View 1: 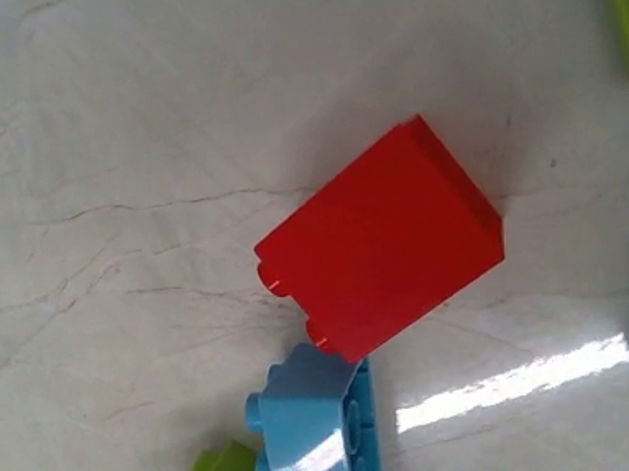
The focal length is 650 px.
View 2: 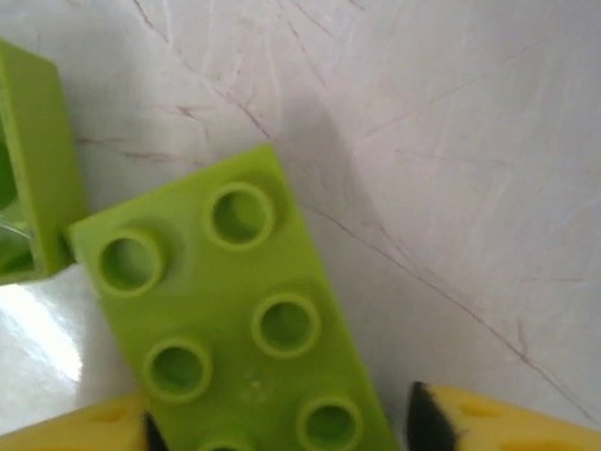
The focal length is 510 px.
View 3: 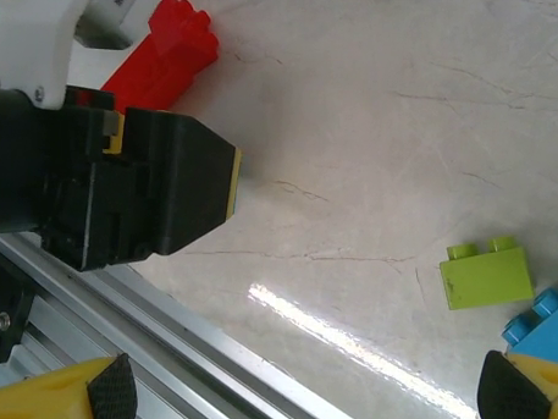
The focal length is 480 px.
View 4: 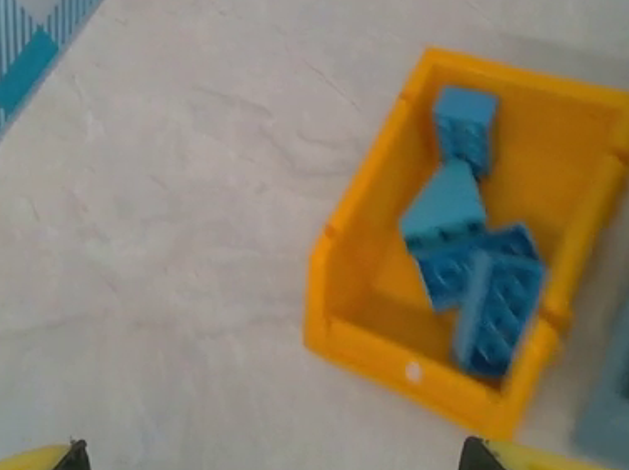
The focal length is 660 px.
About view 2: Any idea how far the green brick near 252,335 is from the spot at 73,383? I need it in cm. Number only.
4.2
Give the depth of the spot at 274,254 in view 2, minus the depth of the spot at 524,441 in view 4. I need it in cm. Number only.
-28.0
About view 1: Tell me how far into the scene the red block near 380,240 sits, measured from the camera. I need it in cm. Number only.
12.3
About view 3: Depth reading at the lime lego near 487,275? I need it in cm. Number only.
18.0
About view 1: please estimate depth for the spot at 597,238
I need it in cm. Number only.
14.3
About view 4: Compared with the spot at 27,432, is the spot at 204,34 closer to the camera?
Nope
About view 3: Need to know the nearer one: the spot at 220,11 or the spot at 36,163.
spot at 36,163
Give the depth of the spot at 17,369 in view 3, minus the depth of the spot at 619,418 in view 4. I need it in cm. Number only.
8.1
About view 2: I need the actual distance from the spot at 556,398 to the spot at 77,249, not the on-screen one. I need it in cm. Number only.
9.0
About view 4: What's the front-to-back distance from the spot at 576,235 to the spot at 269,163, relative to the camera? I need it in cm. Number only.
15.5
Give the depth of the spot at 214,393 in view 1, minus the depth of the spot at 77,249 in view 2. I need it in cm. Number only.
10.9
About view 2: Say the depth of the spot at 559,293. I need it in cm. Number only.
9.6
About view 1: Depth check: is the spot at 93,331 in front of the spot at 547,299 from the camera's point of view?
Nope
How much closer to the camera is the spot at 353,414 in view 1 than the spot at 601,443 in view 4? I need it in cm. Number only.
14.3
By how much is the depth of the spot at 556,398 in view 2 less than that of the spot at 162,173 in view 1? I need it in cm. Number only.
6.7
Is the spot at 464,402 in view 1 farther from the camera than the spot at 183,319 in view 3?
Nope
